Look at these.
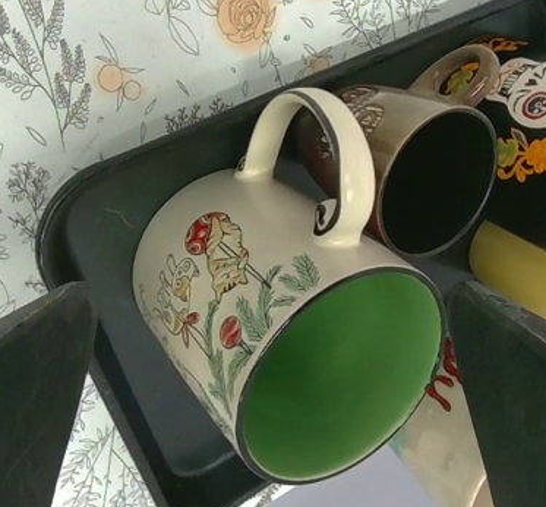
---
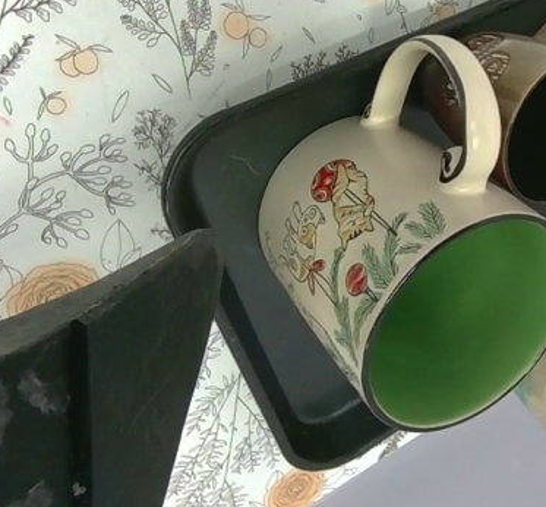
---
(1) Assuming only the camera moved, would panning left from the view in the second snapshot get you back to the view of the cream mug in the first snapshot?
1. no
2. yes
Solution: 1.
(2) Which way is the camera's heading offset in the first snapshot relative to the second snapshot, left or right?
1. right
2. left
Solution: 1.
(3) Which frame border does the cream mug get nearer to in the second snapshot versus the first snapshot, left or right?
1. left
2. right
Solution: 2.
